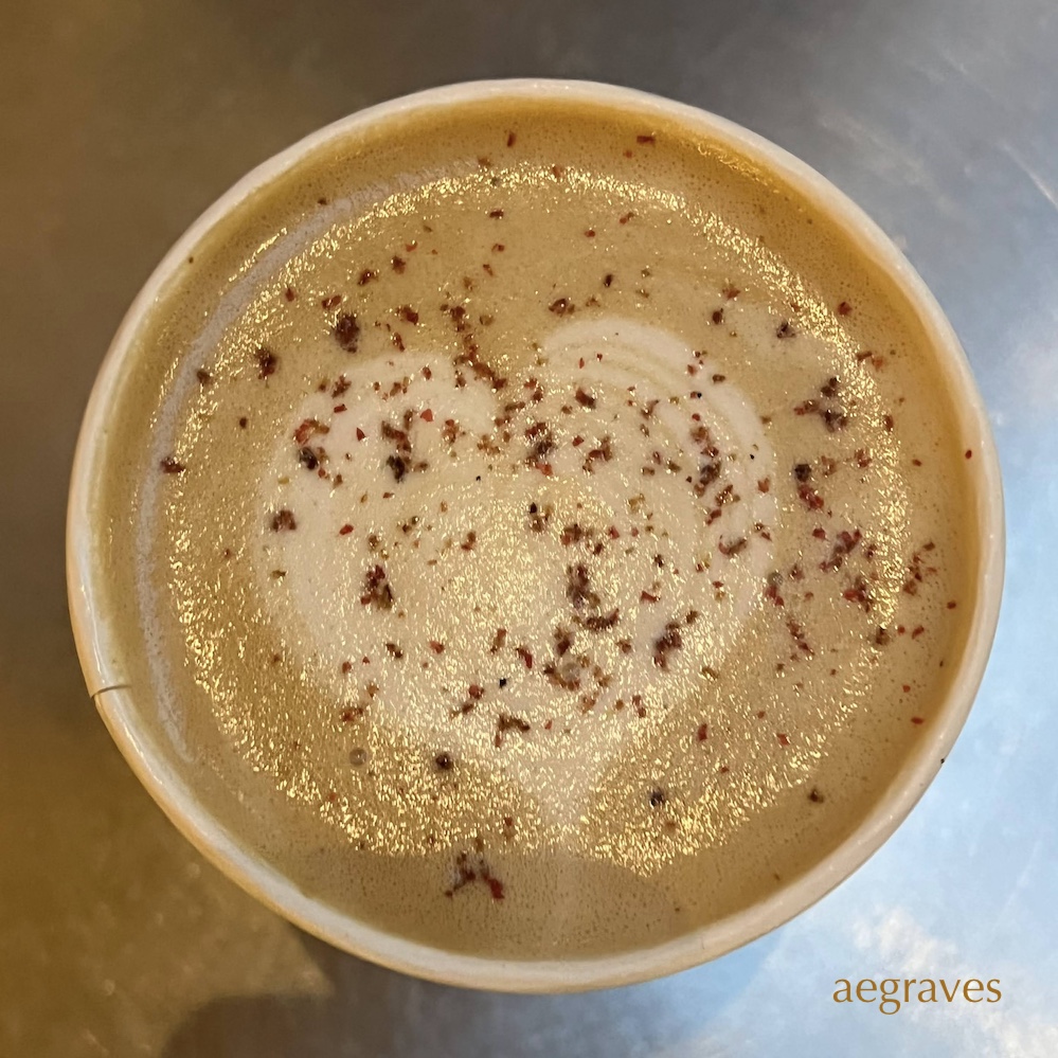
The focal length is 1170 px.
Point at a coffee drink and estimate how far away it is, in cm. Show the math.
Location: (538, 529)
Edges: (138, 338), (932, 719)
Size in the image = √((932 − 138)² + (719 − 338)²) = 881 px
Actual size ≈ 8.3 cm
Distance from the camera = focal length × actual size / size in the image = 1170 × 8.3 / 881 = 11.0 cm
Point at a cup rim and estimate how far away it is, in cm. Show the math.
Location: (485, 968)
Edges: (129, 758), (981, 402)
Size in the image = √((981 − 129)² + (758 − 402)²) = 923 px
Actual size ≈ 8.2 cm
Distance from the camera = focal length × actual size / size in the image = 1170 × 8.2 / 923 = 10.4 cm
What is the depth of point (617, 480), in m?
0.11
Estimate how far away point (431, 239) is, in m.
0.11
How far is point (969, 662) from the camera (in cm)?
10.4
